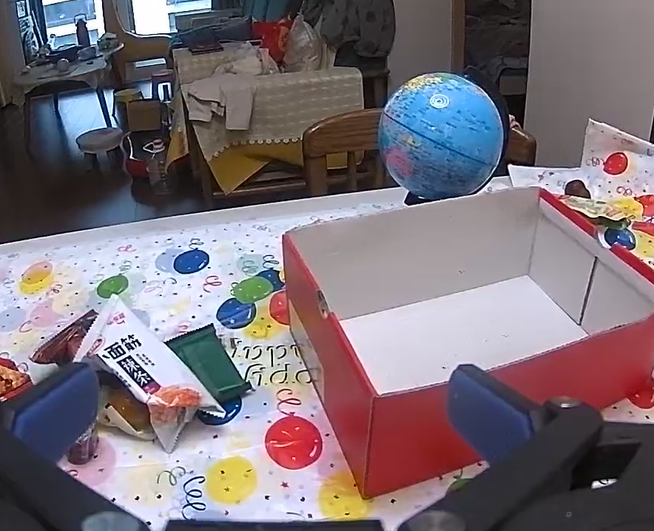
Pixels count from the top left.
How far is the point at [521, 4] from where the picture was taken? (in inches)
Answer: It's roughly 185 in from the lens.
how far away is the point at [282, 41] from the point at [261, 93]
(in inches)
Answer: Straight line: 18 in.
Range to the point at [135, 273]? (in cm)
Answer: It's 63 cm away.
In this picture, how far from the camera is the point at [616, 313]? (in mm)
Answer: It's about 468 mm away.
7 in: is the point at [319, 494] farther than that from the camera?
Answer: Yes
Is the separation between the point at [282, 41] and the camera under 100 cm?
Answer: No
